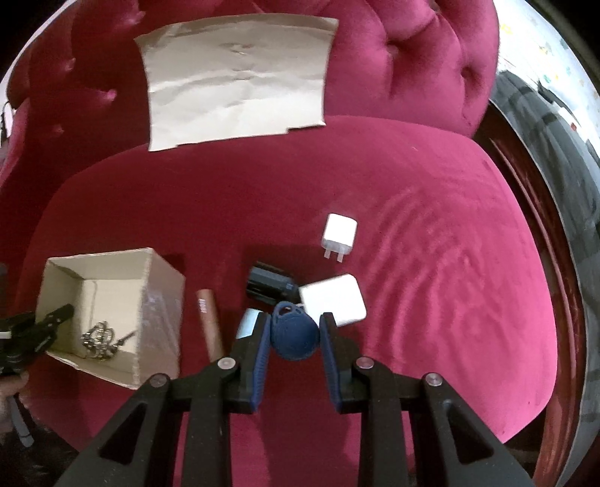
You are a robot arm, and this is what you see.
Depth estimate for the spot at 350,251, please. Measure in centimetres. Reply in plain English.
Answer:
In camera coordinates, the spot at 350,251 has a depth of 23.9 cm.
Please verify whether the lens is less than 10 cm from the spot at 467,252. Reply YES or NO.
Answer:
NO
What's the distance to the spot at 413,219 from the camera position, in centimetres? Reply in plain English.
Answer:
The camera sees the spot at 413,219 at a depth of 25.5 cm.
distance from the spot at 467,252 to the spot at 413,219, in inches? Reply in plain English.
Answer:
The vector from the spot at 467,252 to the spot at 413,219 has a length of 3.6 in.
